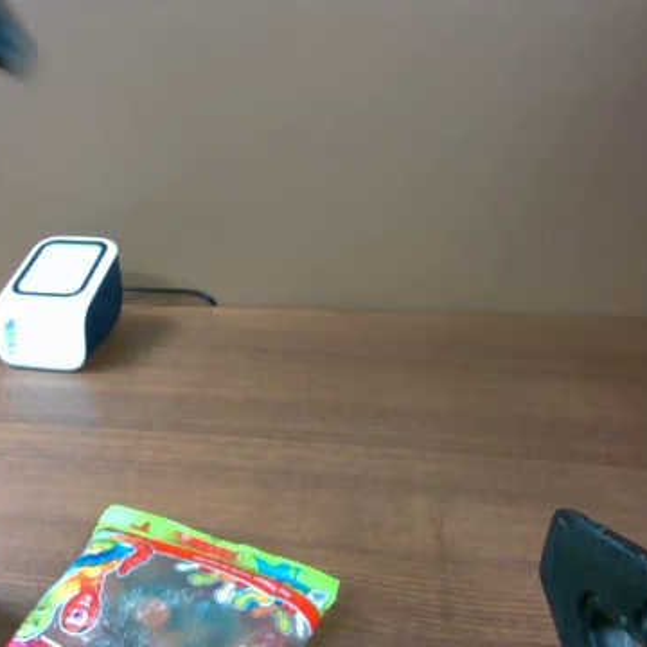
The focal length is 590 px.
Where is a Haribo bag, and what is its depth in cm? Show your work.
Location: (166, 586)
Opposite edges: (63, 576), (327, 576)
Size in pixels = 327 - 63 = 264 px
Actual size ≈ 12.5 cm
Depth = focal length · actual size / size in pixels = 590 · 12.5 / 264 = 27.9 cm
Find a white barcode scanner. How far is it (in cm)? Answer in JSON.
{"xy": [62, 297], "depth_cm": 51.0}
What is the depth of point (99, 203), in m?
0.611
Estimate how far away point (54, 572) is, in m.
0.317
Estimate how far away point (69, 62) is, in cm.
55.1
